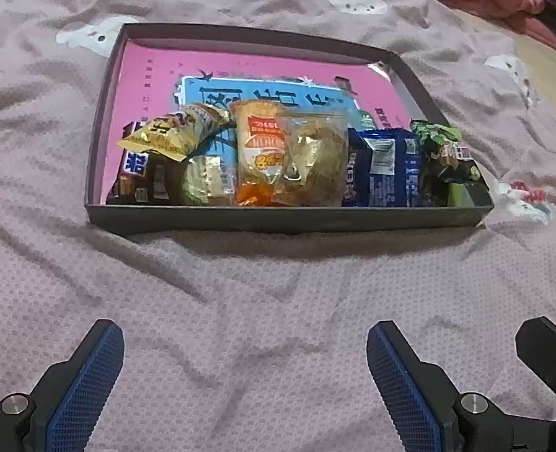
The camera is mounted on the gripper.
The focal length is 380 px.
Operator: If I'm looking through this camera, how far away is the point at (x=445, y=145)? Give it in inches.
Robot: 10.5 in.
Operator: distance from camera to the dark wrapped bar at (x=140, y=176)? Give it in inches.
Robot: 8.7 in.
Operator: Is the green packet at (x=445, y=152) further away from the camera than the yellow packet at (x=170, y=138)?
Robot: Yes.
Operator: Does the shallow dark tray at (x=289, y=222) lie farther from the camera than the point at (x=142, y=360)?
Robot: Yes.
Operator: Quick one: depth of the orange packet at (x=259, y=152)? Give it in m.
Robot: 0.250 m.
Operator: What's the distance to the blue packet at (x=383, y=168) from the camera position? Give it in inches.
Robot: 10.1 in.
